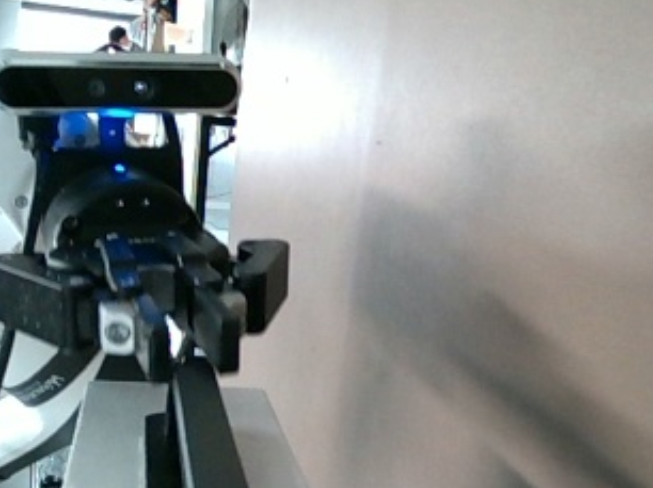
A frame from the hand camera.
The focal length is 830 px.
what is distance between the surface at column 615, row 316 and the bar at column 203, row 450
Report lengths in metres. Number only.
0.174

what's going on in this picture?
a black robot gripper with a camera mounted above it is on the left, next to a big, plain pale surface with a soft shadow across it.

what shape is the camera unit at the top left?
it's a long, flat bar with rounded ends.

